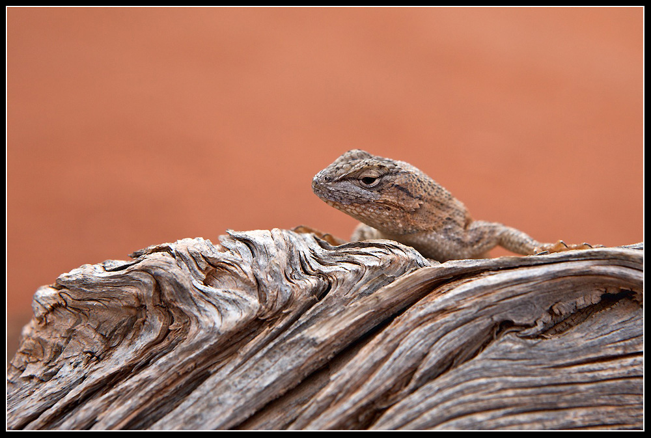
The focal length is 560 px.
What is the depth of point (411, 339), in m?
0.07
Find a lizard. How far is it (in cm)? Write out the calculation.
Location: (415, 210)
Endpoints: (316, 175), (591, 247)
Span in the image = √((591 - 316)² + (247 - 175)²) = 284 px
True span ≈ 5.0 cm
Distance from the camera = focal length × true span / span in the image = 560 × 5.0 / 284 = 9.9 cm
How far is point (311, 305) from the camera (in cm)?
7.7
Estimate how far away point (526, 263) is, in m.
0.07
